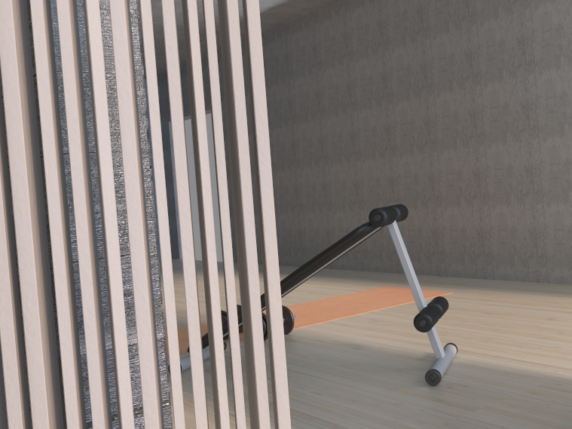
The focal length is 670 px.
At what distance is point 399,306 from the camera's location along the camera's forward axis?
466 centimetres

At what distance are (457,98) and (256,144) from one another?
5.18 metres

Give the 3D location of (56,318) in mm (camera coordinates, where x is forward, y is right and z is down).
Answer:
(1189, -407, 184)

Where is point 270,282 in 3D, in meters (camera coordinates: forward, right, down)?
(0.84, -0.02, 0.09)

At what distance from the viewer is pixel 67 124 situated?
0.69 m

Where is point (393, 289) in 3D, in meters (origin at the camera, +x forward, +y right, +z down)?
(5.41, 0.87, 0.61)

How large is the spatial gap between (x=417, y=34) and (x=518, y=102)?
1254mm

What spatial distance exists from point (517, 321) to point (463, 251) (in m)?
1.95

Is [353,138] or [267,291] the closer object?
[267,291]

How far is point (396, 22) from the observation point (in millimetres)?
6207

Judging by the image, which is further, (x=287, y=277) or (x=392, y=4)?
(x=392, y=4)

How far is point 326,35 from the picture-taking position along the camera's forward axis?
6996 millimetres

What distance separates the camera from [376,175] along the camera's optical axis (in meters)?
6.57

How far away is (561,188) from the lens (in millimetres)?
5008

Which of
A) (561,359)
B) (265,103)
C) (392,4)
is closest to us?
(265,103)

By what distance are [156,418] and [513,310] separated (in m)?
3.84

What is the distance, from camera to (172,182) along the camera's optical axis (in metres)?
10.0

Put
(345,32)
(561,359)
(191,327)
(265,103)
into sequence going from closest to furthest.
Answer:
(191,327)
(265,103)
(561,359)
(345,32)

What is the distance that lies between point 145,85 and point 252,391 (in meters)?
9.89

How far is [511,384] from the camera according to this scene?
2.69 metres

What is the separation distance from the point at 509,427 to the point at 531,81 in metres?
3.57

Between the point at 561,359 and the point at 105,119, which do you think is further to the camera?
the point at 561,359

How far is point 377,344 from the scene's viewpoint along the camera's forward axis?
358 cm
